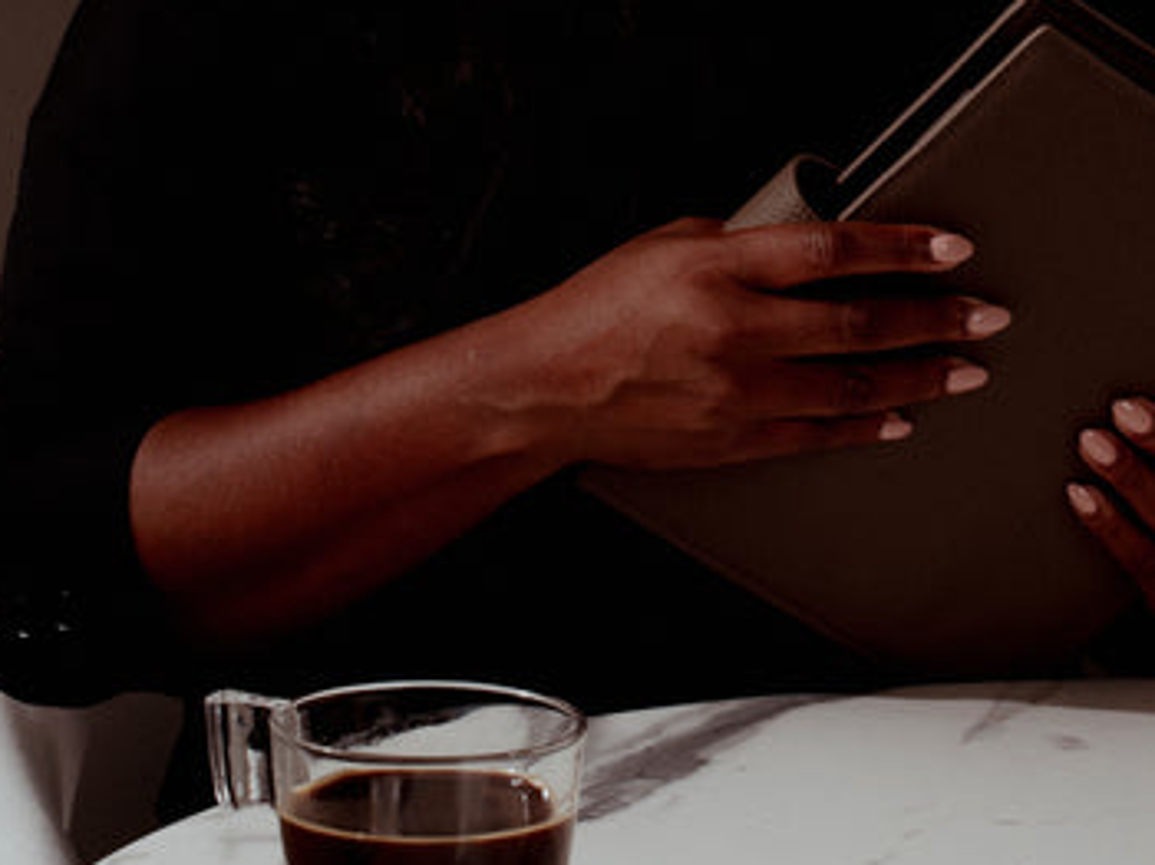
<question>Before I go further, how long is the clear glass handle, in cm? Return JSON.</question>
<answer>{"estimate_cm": 3.5}</answer>
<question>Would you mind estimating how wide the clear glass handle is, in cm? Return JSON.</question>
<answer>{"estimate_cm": 1.8}</answer>
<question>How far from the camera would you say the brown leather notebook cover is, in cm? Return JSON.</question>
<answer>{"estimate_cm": 123.5}</answer>
